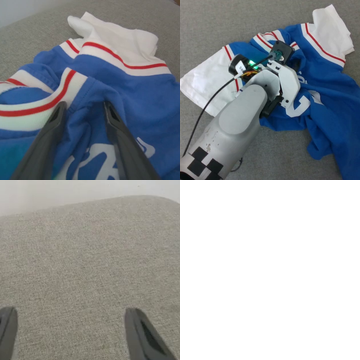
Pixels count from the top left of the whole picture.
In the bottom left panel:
depth to point 92,182 (millimeters):
523
point 51,232 camera distance (millimeters):
346
distance from point 8,330 to point 87,248 (millimeters):
226
nearer of point 116,333 and point 8,330:
point 8,330
closer to viewer point 6,190 vs point 87,248:
point 87,248
camera range to point 78,264 (millimeters):
290
